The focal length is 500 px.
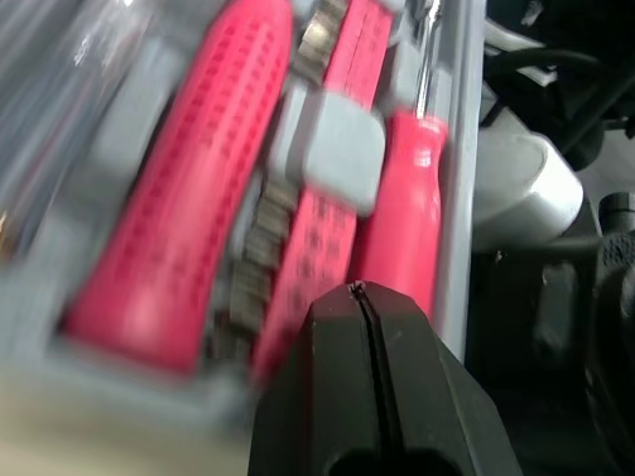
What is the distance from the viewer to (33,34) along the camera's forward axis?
0.327 ft

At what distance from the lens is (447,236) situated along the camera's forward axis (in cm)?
12.7

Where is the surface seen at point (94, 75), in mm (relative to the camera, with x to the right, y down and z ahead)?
(-46, -33, 103)

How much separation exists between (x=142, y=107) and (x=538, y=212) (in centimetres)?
27.2

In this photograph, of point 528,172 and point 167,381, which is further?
point 528,172

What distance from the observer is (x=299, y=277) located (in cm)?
10.0

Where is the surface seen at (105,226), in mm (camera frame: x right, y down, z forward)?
(-39, -2, 92)

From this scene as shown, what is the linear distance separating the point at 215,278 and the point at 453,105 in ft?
0.306

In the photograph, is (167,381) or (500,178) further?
(500,178)

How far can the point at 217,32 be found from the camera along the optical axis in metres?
0.114

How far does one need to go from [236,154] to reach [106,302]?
0.127 feet

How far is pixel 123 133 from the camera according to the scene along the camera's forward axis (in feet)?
0.325

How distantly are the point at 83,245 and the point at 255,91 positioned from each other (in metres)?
0.048

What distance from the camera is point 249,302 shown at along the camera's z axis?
0.096 metres

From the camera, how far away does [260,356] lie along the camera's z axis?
0.090 metres

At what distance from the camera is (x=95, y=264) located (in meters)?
0.088

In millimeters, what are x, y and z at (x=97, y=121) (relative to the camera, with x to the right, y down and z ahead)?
(-44, -23, 99)

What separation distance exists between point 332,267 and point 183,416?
4.1 cm

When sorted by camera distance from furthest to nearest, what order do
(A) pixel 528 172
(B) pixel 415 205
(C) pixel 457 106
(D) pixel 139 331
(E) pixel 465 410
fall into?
1. (A) pixel 528 172
2. (C) pixel 457 106
3. (B) pixel 415 205
4. (D) pixel 139 331
5. (E) pixel 465 410

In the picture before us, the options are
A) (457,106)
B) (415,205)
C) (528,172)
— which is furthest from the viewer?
(528,172)

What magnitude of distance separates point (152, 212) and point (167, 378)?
29 millimetres

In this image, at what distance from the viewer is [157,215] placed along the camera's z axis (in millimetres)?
89

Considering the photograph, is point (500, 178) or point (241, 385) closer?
point (241, 385)
